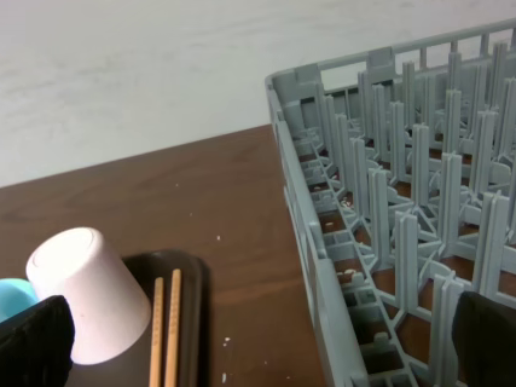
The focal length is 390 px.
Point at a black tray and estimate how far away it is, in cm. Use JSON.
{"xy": [110, 381], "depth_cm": 27.8}
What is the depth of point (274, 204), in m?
0.428
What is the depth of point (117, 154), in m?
0.622
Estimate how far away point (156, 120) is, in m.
0.600
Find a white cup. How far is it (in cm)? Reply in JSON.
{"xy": [76, 269], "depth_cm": 26.6}
